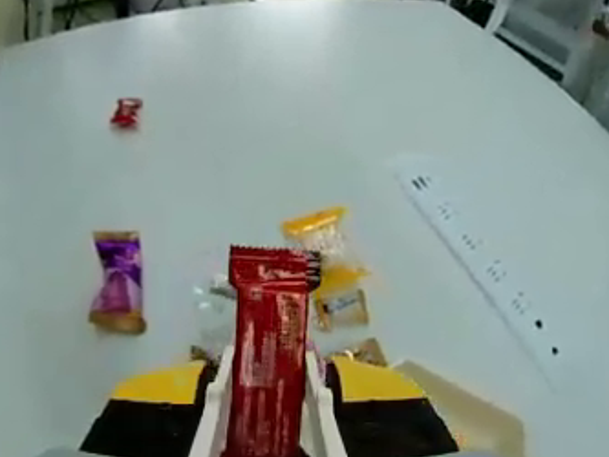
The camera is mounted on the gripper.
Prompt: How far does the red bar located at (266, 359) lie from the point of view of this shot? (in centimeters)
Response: 13.4 centimeters.

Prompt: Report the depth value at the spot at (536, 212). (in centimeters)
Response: 41.7 centimeters.

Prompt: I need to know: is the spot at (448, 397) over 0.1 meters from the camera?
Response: Yes.

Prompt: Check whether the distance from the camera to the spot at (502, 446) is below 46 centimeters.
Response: Yes.

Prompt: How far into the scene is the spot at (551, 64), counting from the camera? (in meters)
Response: 1.469 meters.

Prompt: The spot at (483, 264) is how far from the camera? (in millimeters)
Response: 355 millimeters.

